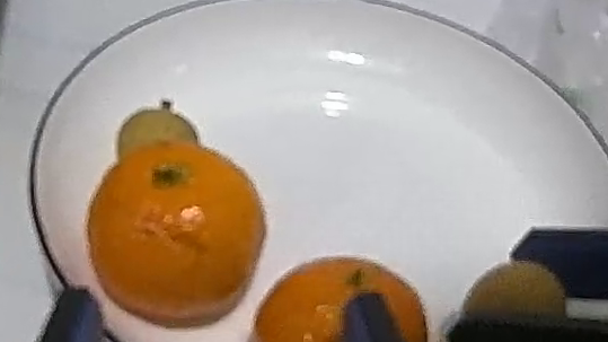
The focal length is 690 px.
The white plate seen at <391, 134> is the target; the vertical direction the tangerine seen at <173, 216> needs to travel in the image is up.
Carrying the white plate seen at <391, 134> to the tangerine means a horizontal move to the left in the frame.
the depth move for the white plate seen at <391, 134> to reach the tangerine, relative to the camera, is closer
